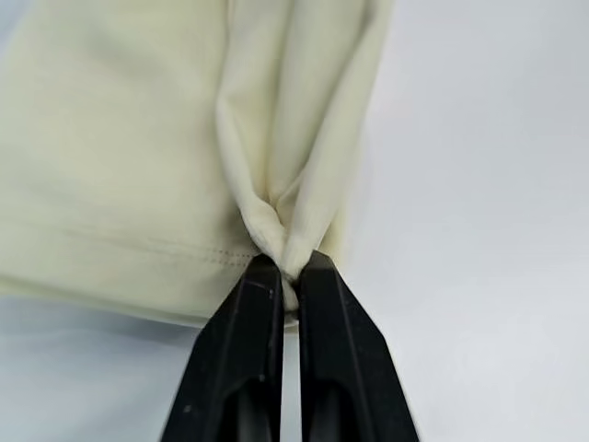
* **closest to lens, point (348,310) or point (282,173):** point (348,310)
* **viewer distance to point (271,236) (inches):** 3.2
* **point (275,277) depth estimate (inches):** 2.8
